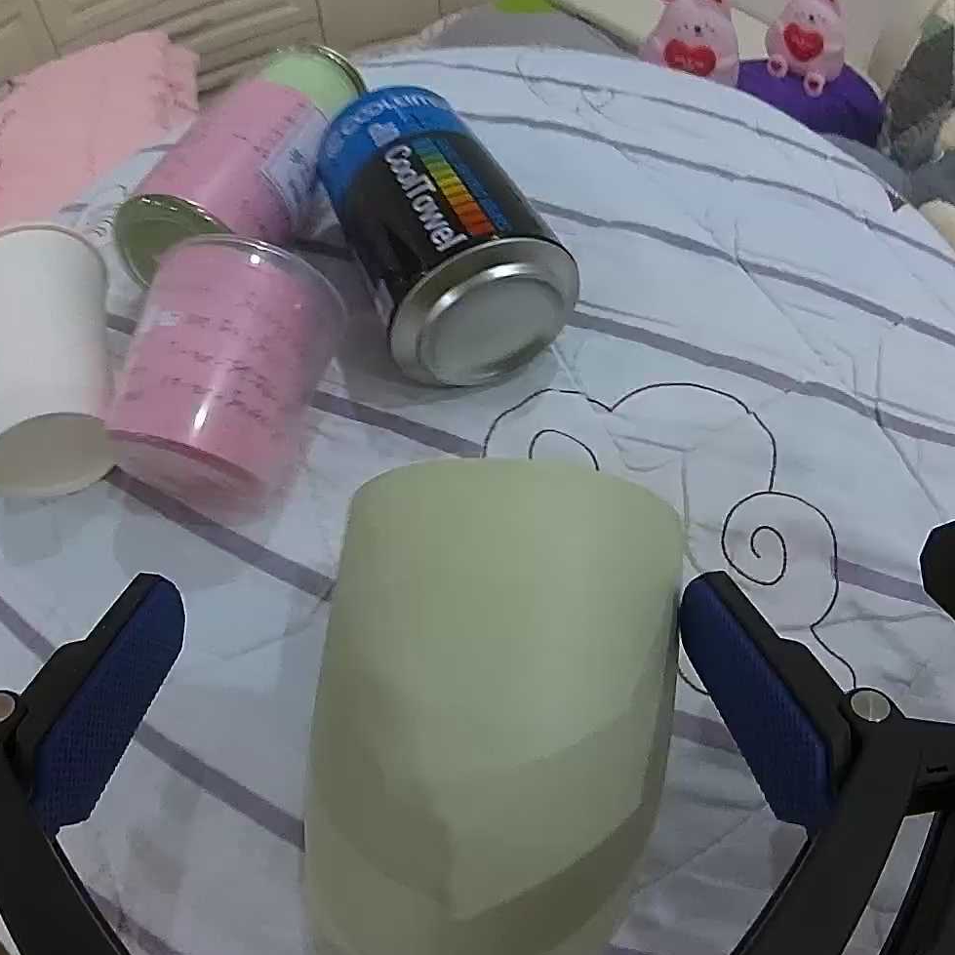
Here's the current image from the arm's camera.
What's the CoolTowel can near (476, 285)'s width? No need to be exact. About 6 centimeters
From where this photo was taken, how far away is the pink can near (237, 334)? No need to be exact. About 16 centimeters
